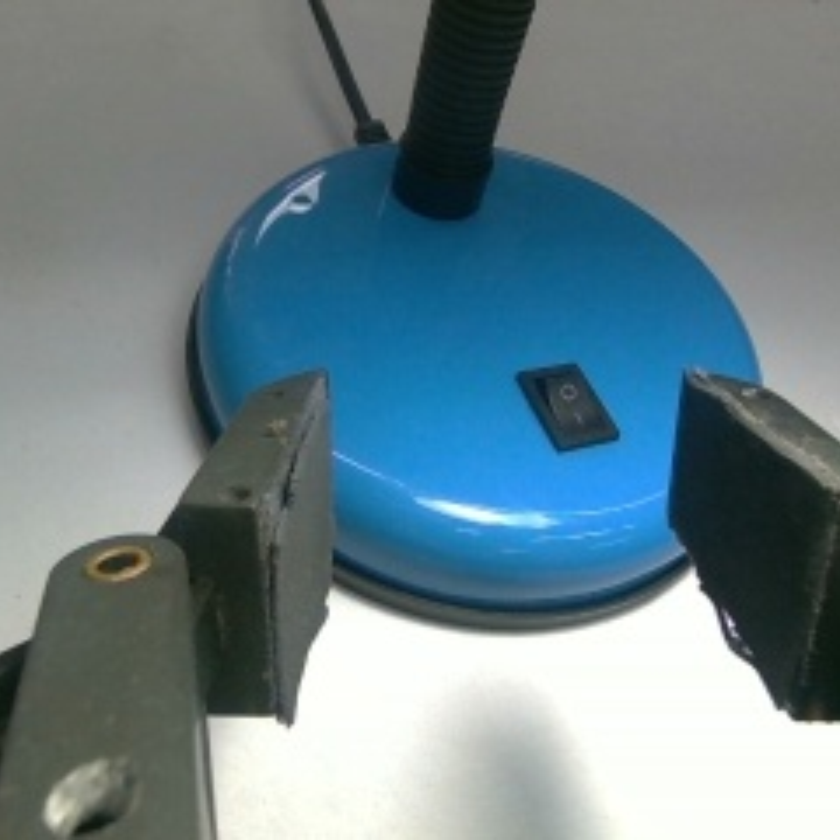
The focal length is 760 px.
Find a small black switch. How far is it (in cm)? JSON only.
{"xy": [579, 425], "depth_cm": 15.7}
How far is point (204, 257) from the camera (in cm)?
20.3
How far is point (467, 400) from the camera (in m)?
0.16
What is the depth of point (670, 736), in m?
0.15
